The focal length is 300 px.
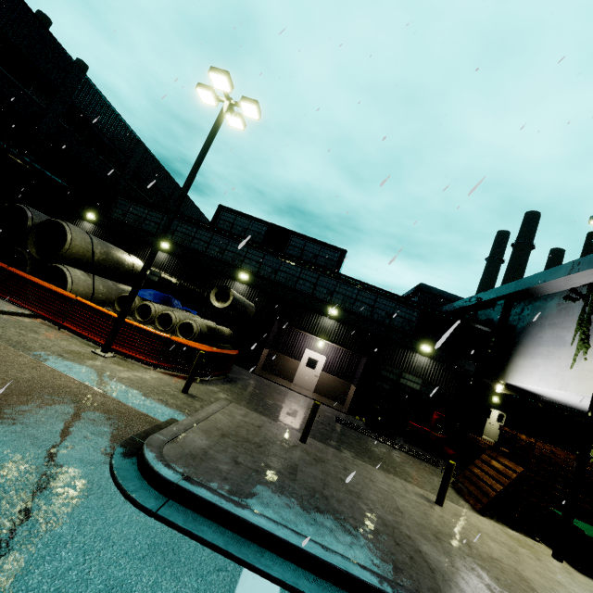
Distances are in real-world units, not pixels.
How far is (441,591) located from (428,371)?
46.6ft

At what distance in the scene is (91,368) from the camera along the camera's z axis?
316 inches

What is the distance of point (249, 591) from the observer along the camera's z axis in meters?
3.49

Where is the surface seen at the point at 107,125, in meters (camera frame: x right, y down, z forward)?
(-16.37, -14.84, 25.73)

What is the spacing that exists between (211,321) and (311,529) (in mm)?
14827

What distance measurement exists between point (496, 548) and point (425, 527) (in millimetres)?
2071

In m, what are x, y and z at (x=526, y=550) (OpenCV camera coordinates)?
(5.82, 6.43, 7.50)

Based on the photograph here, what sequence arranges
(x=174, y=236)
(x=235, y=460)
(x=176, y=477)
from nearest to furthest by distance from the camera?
1. (x=176, y=477)
2. (x=235, y=460)
3. (x=174, y=236)

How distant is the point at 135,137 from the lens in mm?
28891

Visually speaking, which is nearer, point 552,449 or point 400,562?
point 400,562

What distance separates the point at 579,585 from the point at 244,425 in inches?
337

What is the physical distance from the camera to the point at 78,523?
11.3 ft

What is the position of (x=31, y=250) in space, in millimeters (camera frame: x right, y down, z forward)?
(-11506, -1988, 12852)

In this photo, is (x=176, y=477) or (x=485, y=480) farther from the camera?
(x=485, y=480)

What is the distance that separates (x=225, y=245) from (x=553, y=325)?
18.8 m

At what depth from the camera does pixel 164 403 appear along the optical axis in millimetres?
7691

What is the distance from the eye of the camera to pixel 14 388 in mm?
5715

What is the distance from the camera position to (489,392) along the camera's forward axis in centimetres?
1752

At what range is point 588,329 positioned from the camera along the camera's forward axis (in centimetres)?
1226

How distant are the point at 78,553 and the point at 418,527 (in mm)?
6228

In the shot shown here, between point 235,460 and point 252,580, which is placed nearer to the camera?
point 252,580

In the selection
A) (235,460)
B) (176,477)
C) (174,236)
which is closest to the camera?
(176,477)

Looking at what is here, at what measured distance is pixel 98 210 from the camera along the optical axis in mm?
21031
